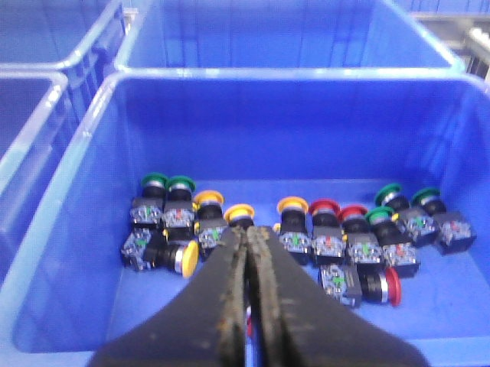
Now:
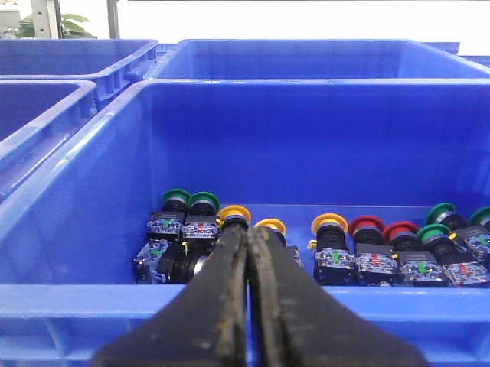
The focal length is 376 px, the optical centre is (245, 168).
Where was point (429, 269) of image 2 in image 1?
[372, 250]
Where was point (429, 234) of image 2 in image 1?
[375, 216]
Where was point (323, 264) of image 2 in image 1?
[285, 247]
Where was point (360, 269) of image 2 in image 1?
[316, 252]
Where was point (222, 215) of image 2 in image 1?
[197, 199]
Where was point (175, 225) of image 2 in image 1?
[155, 213]
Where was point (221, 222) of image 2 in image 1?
[197, 207]
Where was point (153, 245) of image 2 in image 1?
[137, 235]
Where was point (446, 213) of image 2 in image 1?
[393, 194]
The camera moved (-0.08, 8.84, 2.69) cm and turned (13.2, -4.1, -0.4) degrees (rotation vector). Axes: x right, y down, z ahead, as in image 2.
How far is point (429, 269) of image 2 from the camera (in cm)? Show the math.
Match in image 1: (372, 250)
Lens distortion: small
Without the rotation = (372, 250) rotated by (-13.2, 4.1, 0.4) degrees = (414, 353)
Disparity in y = 353 - 269 = 84 px
Pixels from centre = 353 - 168 = 185 px
Depth = (focal length * move down - pixels from centre * move ahead) / disparity = (376 * 8.84 - 185 * 2.69) / 84 = (3323.84 - 497.65) / 84 = 2826.19 / 84 = 33.6 cm
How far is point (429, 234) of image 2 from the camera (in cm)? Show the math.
Match in image 1: (375, 216)
Lens distortion: small
Without the rotation = (375, 216) rotated by (-13.2, 4.1, 0.4) degrees = (414, 312)
Disparity in y = 312 - 234 = 78 px
Pixels from centre = 312 - 168 = 144 px
Depth = (focal length * move down - pixels from centre * move ahead) / disparity = (376 * 8.84 - 144 * 2.69) / 78 = (3323.84 - 387.36) / 78 = 2936.48 / 78 = 37.6 cm
